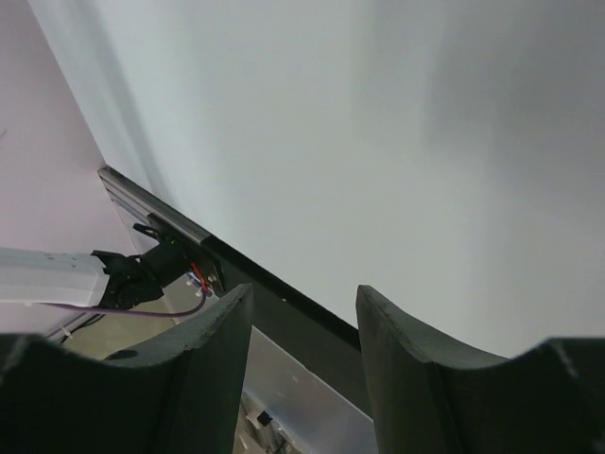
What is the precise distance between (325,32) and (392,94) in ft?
0.18

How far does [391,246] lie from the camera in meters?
0.28

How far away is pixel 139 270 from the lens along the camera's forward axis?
0.55 m

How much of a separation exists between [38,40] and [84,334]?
0.60 metres

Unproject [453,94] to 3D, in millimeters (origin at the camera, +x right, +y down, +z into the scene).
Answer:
(77, -76, 184)

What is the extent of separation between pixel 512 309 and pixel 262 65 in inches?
9.37

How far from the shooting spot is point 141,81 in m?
0.41

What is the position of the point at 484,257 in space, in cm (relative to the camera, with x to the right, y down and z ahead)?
(11.2, 0.9, 22.6)

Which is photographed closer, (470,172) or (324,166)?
(470,172)

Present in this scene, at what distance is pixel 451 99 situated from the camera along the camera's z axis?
0.19 m

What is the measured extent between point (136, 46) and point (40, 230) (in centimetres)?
52.8

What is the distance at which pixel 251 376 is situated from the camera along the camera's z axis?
30.58 inches

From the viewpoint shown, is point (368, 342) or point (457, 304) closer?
point (368, 342)

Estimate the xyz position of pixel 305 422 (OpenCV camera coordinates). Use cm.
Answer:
(0.6, 32.7, 68.1)

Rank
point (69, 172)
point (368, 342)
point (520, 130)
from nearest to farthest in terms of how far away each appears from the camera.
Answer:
point (368, 342), point (520, 130), point (69, 172)

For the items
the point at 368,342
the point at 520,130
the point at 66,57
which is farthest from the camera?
the point at 66,57

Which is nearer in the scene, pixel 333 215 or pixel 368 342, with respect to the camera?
pixel 368 342

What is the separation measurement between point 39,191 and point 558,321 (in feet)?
2.70

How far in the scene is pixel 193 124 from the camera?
37.9cm

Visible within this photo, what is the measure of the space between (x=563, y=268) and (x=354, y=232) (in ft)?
0.47

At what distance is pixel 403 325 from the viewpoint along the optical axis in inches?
3.80

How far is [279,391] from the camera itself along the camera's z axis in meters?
0.69

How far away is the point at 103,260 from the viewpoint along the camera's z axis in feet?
1.71
